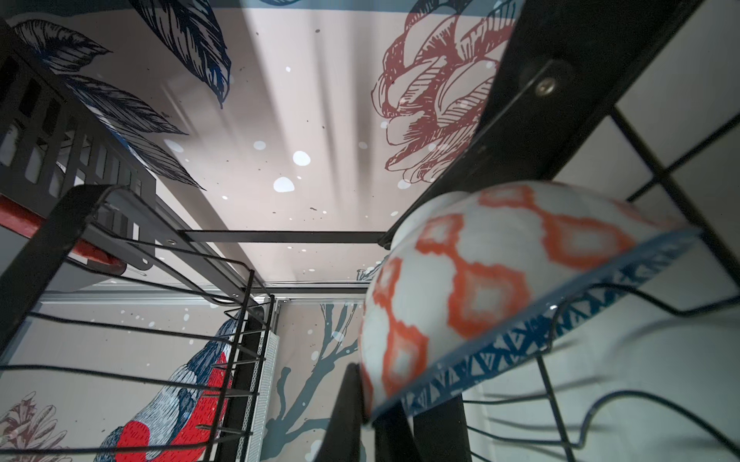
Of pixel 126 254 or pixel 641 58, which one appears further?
pixel 126 254

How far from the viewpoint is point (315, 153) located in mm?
325

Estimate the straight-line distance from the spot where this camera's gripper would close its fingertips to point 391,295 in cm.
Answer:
3.9

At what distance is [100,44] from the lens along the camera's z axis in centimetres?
23.0

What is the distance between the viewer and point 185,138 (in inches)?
12.21

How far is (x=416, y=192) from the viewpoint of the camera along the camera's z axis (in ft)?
1.239

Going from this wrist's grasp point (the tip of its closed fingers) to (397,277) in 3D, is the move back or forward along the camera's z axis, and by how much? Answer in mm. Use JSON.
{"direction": "back", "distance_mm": 20}

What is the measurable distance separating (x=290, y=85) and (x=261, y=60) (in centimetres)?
3.0

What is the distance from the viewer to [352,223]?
0.451 meters

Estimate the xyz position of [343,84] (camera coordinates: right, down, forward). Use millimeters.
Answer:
(-24, -131, 254)

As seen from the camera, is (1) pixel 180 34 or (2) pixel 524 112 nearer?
(2) pixel 524 112

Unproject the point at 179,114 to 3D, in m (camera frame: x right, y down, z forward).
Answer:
(-0.207, -0.117, 0.285)

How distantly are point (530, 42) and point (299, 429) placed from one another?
2.197 feet

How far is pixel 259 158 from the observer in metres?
0.334

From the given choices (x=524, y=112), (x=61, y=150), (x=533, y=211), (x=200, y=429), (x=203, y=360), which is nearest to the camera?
(x=533, y=211)

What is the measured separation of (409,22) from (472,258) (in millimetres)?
219

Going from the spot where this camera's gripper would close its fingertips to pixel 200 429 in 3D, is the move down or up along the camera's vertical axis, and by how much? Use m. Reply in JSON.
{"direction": "down", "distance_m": 0.340}

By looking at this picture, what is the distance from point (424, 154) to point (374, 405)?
28.8 centimetres

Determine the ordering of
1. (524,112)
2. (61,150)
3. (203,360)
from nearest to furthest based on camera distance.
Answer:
(524,112) → (61,150) → (203,360)

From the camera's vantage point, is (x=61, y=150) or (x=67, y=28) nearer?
(x=61, y=150)

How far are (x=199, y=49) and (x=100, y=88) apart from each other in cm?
12.7

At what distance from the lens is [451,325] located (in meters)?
0.060

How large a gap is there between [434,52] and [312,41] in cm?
10.6

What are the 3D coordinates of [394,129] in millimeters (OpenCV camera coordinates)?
(30, -103, 294)

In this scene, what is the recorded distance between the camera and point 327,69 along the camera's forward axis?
0.798 ft

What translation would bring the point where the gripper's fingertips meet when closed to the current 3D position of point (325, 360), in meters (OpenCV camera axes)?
(-0.098, 0.237, 0.507)

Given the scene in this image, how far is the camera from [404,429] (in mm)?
65
